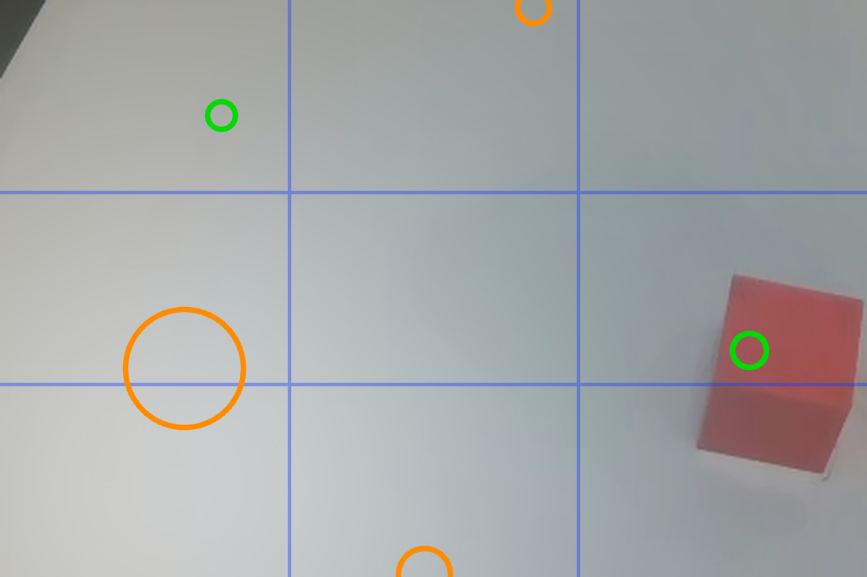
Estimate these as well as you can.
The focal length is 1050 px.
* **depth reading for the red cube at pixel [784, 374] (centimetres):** 30.7
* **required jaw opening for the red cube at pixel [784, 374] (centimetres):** 4.0
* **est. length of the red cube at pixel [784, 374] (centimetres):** 5.9
